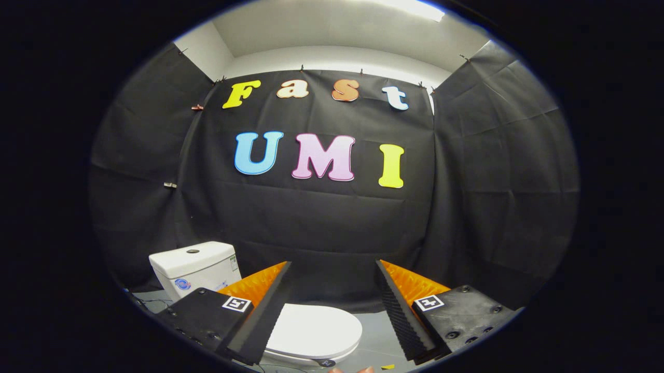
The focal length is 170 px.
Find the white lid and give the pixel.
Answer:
(316, 328)

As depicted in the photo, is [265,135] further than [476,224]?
Yes

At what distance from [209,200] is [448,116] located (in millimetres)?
1722

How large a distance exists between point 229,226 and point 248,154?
0.502 metres

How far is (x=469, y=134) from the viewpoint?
0.714 m

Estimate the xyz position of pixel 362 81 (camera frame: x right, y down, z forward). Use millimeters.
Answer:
(201, -988, 1016)

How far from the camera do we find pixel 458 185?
0.788m

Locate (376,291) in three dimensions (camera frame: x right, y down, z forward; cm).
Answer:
(25.4, 72.4, 89.4)

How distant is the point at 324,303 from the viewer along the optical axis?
2.849ft

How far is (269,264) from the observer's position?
0.840 m

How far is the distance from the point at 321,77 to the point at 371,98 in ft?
1.416

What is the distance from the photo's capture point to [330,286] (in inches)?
34.07

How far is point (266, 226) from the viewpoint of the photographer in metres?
0.852

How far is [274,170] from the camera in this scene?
88.5 cm

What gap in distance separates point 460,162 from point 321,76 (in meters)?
1.186

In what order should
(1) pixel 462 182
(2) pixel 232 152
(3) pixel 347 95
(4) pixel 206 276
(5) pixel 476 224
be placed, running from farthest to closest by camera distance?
(3) pixel 347 95
(2) pixel 232 152
(1) pixel 462 182
(5) pixel 476 224
(4) pixel 206 276

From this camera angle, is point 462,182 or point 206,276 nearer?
point 206,276

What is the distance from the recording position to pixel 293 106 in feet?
3.118

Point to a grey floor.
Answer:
(375, 342)
